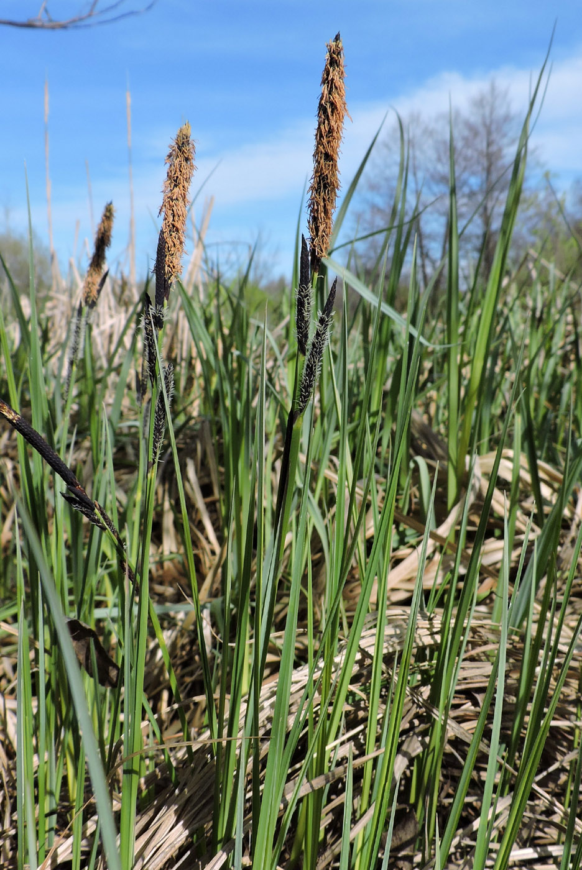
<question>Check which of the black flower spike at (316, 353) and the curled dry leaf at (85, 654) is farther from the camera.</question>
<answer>The curled dry leaf lies farther out.</answer>
